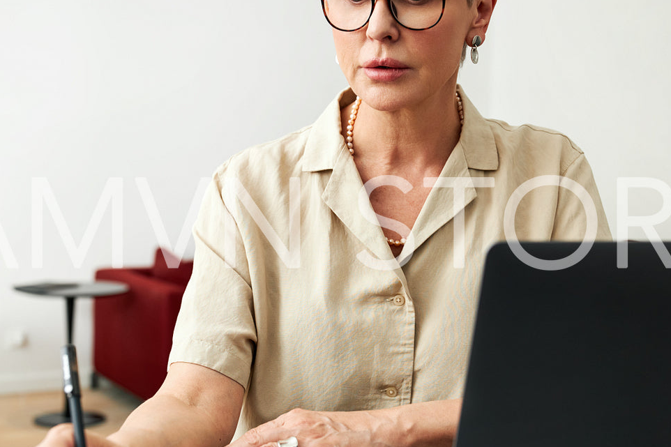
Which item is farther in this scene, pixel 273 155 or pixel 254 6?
pixel 254 6

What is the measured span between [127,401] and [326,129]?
3507 millimetres

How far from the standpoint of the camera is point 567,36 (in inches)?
189

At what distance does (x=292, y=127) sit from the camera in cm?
533

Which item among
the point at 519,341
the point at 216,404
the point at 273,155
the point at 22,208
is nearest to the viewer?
the point at 519,341

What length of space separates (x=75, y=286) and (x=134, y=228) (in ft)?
2.48

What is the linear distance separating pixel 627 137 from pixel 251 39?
2.33 metres

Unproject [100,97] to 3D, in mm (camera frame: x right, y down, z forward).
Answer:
(-1360, -728, 4833)

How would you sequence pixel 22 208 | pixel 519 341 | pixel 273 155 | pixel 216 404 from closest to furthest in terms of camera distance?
pixel 519 341, pixel 216 404, pixel 273 155, pixel 22 208

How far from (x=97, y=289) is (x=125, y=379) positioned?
506 mm

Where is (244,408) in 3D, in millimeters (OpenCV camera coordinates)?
(-134, 274, 1217)

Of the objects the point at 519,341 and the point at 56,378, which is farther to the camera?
the point at 56,378

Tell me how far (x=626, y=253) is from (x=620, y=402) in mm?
119

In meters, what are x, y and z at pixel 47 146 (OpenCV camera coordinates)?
(-1.63, -0.43, 4.73)

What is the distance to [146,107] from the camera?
16.2ft

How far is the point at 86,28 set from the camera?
480 cm

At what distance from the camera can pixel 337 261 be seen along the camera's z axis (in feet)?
3.91

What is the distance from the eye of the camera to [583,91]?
4693mm

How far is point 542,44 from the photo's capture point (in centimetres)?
505

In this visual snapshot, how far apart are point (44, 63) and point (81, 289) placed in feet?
4.67

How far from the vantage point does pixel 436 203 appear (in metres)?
1.23

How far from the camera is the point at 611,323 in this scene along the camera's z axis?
0.59 m

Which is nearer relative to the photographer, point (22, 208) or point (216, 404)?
point (216, 404)
